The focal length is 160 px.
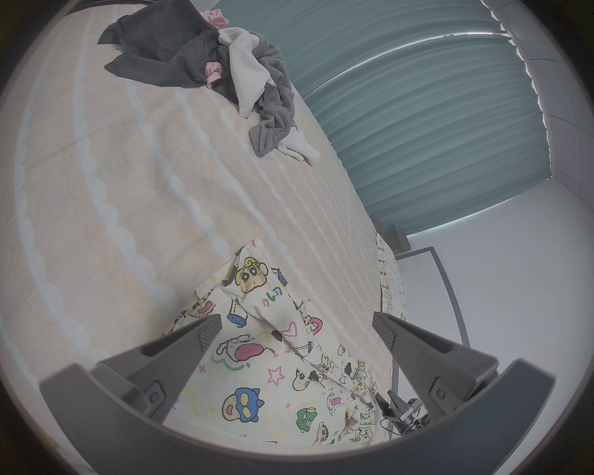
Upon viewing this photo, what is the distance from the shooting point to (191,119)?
0.174 m

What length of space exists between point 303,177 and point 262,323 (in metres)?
0.359

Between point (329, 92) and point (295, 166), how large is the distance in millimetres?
1165

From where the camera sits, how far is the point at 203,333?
0.241 ft

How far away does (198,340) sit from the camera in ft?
0.224

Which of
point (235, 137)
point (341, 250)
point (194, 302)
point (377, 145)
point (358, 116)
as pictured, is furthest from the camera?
point (377, 145)

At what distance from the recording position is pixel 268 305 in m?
0.163

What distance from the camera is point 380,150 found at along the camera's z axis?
1151mm

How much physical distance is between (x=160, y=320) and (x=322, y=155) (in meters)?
0.780

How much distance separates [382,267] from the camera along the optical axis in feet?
2.899

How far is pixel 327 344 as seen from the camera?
9.97 inches

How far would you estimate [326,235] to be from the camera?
1.323 ft

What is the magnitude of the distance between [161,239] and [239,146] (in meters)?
0.204

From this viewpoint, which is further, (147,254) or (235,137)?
(235,137)

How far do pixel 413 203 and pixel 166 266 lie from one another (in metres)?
1.789

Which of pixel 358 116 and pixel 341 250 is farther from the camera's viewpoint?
pixel 358 116

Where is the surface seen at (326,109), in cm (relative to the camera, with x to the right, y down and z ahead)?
(25.1, -103.9, 107.4)

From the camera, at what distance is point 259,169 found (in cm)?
26.6

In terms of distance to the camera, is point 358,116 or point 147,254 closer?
point 147,254

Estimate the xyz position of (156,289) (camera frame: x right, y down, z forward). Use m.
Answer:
(-0.115, 0.042, 0.104)

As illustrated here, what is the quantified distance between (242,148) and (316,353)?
0.351 m

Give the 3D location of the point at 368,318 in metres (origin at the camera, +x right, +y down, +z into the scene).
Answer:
(0.250, 0.278, 0.488)

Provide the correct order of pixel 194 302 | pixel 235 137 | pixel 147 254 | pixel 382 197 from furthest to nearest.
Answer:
pixel 382 197 → pixel 235 137 → pixel 194 302 → pixel 147 254
